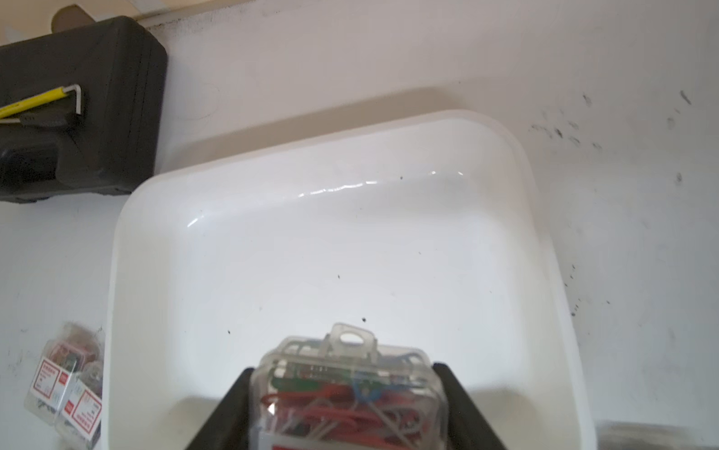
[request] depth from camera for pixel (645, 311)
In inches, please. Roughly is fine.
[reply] 10
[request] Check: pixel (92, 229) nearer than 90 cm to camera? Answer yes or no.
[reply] yes
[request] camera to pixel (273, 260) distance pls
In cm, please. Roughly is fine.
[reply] 31
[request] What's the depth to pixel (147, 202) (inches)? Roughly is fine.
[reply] 12
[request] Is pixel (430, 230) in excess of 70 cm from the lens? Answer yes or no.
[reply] no
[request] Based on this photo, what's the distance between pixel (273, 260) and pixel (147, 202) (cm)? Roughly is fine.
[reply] 14
